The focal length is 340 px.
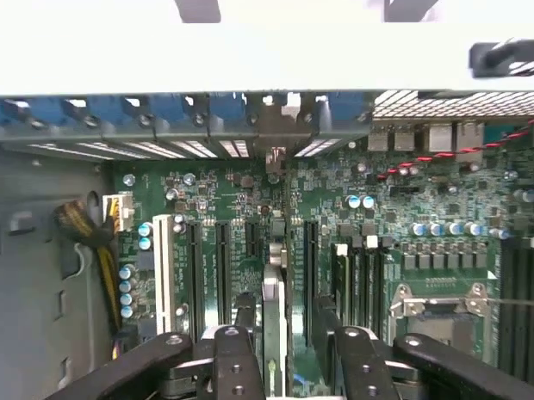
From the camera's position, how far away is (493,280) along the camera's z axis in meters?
0.243

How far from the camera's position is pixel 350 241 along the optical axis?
8.84 inches

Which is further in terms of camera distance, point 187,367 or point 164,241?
point 164,241

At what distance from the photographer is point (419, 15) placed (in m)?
0.244

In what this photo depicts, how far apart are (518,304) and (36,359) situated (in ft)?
1.004

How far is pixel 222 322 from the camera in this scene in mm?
235

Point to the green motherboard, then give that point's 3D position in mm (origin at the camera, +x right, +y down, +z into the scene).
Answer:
(214, 219), at (-36, 14, 236)

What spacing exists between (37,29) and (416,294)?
0.253 metres

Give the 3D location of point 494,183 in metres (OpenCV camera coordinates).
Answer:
(0.163, -0.012, 0.241)

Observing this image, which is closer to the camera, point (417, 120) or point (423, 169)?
point (417, 120)

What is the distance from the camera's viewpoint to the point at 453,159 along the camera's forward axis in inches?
8.37

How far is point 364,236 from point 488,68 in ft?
0.513

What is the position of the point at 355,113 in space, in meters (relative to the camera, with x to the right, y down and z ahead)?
(0.032, -0.031, 0.123)

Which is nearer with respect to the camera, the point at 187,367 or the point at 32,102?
the point at 187,367

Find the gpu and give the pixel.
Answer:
[273, 311]

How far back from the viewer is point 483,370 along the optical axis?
0.083 meters

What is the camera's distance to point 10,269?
14.3 centimetres

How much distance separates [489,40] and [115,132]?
12.2 cm

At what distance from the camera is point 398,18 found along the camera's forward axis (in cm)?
24.8
